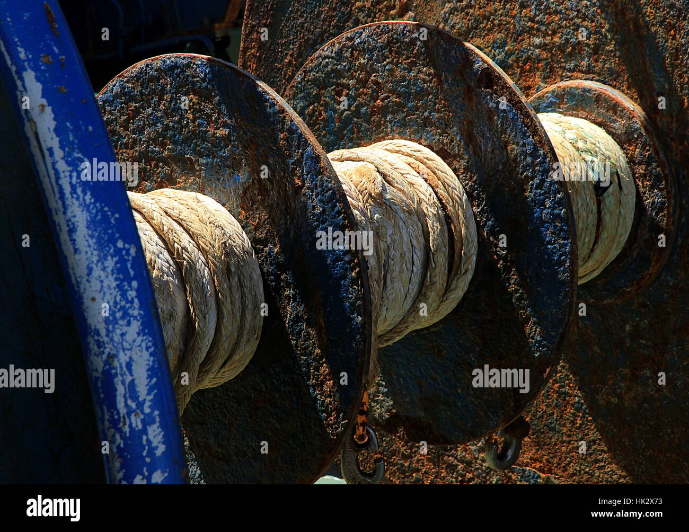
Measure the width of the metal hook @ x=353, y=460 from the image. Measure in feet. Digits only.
0.2
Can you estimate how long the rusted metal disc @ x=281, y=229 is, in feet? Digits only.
2.0
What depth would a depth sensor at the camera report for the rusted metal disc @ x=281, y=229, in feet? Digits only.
5.6
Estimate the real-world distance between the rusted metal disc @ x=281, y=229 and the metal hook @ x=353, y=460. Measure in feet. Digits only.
1.3
